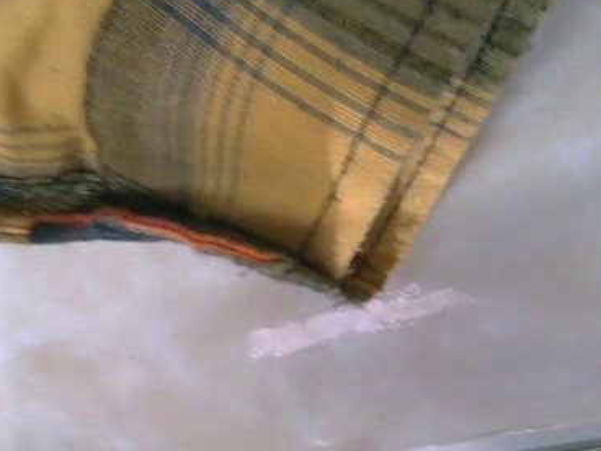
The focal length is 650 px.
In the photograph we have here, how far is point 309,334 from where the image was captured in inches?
5.33

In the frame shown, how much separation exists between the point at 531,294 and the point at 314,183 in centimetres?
4.5

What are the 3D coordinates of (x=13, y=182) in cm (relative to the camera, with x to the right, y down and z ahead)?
(-5.8, -0.9, 13.1)

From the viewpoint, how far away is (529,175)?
0.111m

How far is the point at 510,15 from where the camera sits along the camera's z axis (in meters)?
0.098

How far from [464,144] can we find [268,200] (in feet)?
0.119

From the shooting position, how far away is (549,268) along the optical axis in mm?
114

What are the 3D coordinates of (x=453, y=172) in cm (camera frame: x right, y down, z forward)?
(2.7, -0.9, 11.5)

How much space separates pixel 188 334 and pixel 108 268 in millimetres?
24

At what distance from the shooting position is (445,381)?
0.128 m

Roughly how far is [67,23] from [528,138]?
0.082 m

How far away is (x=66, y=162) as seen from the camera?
129 mm

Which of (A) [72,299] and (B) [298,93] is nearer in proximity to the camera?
(B) [298,93]

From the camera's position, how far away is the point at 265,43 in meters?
0.110

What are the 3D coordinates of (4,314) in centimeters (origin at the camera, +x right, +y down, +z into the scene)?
(-7.6, 2.3, 16.5)

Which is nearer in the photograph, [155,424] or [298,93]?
[298,93]

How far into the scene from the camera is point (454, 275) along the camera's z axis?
121mm

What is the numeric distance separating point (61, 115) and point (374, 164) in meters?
0.059

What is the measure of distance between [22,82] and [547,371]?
0.370ft

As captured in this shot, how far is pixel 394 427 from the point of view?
0.445 ft

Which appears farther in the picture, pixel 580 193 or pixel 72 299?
pixel 72 299
